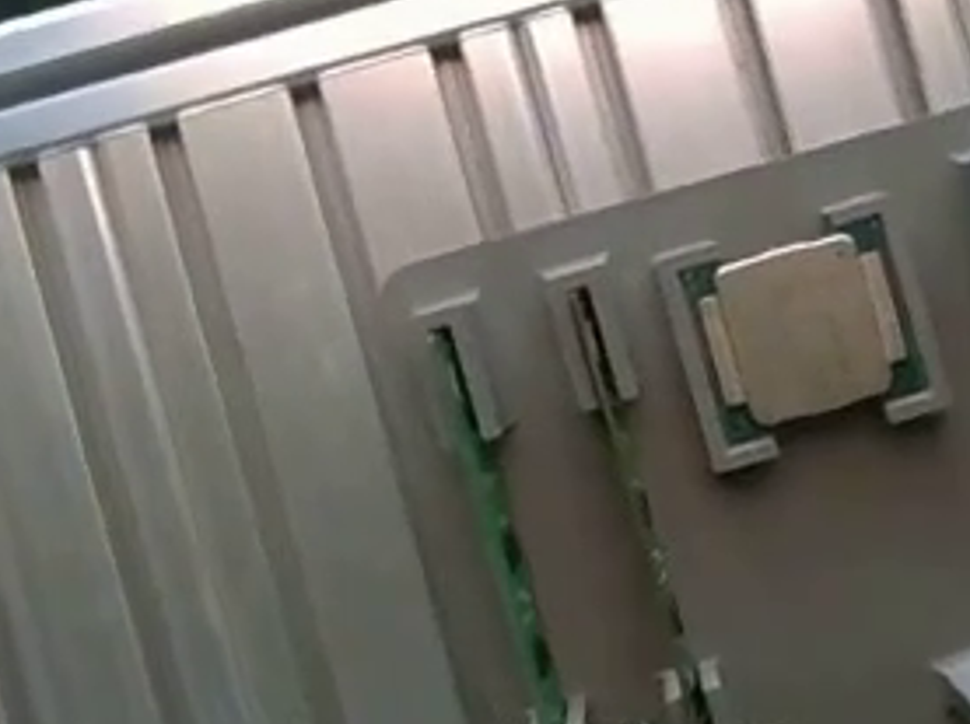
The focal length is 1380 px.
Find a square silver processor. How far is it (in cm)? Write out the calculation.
Pixel: (800, 320)
Endpoints: (708, 356), (894, 305)
Size in the image = sqrt((894 - 708)**2 + (356 - 305)**2) = 193 px
Real size ~ 5.0 cm
Distance from the camera = focal length * real size / size in the image = 1380 * 5.0 / 193 = 35.8 cm
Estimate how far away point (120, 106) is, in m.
0.375
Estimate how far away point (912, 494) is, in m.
0.370
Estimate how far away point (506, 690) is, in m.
0.371
